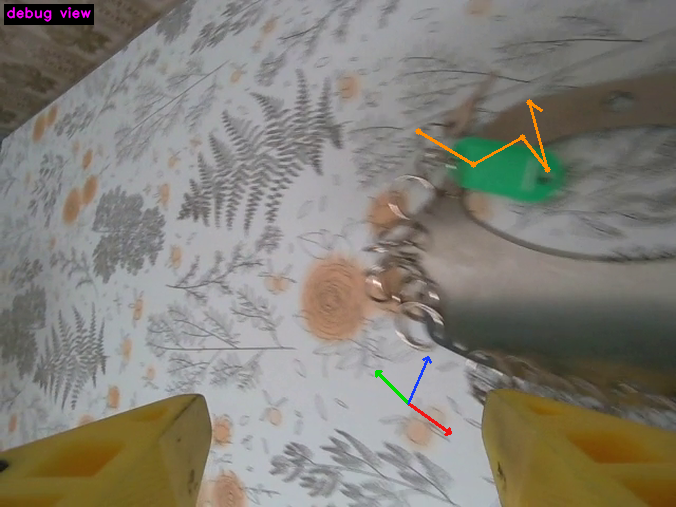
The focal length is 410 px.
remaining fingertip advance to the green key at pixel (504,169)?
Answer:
102 mm forward.
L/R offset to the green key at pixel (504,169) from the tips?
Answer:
68 mm right, approximately.
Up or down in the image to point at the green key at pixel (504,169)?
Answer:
Shift up, then it points at the green key at pixel (504,169).
